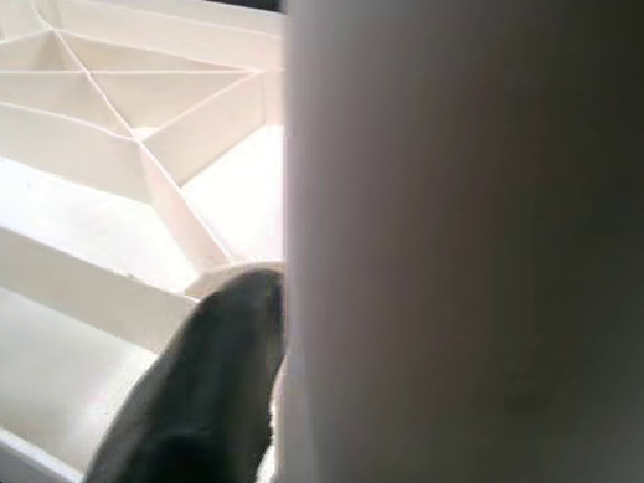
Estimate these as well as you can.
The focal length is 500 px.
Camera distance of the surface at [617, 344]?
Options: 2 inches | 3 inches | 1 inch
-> 3 inches
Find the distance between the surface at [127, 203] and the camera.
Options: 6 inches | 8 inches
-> 8 inches
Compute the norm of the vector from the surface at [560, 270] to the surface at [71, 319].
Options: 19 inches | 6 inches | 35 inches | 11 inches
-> 6 inches
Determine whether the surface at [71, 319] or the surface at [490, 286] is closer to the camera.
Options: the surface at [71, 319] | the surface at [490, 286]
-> the surface at [490, 286]
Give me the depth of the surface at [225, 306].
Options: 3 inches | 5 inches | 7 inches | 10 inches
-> 3 inches
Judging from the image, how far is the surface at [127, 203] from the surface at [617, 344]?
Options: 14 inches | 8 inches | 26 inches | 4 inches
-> 8 inches
